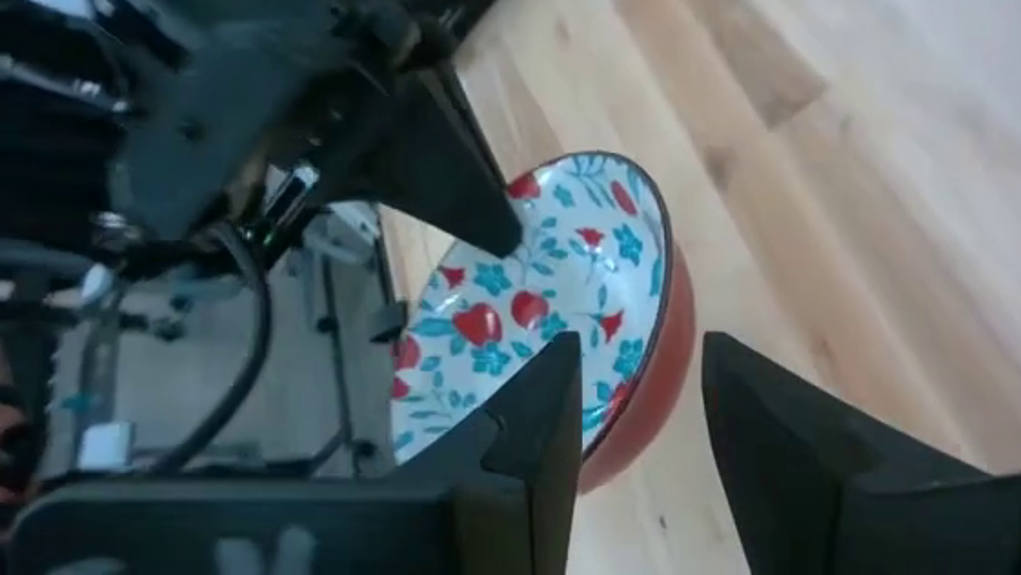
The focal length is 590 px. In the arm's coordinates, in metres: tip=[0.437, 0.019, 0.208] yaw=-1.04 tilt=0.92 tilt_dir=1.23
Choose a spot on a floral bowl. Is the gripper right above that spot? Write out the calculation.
Floral bowl: pixel (592, 281)
Spot straight below the gripper: (915, 398)
Gap right in the picture ≈ -0.073 m
Gap up in the picture ≈ 0.039 m
Picture right, in the arm's axes = (cos(yaw), sin(yaw)) = (cos(-1.04), sin(-1.04)) = (0.506, -0.862)
Picture up, in the arm's axes = (-sin(yaw), cos(yaw)) = (0.862, 0.506)
Move = gap right * picture right + gap up * picture up = -0.073 * (0.506, -0.862) + 0.039 * (0.862, 0.506) = (-0.003, 0.083) m
Goal = tip + move = (0.437, 0.019) + (-0.003, 0.083) = (0.434, 0.102) m
Length of the move = sqrt((-0.003)^2 + 0.083^2) = 0.083 m
Lined up (within 0.02 m)? 0.083 >= 0.02, so no
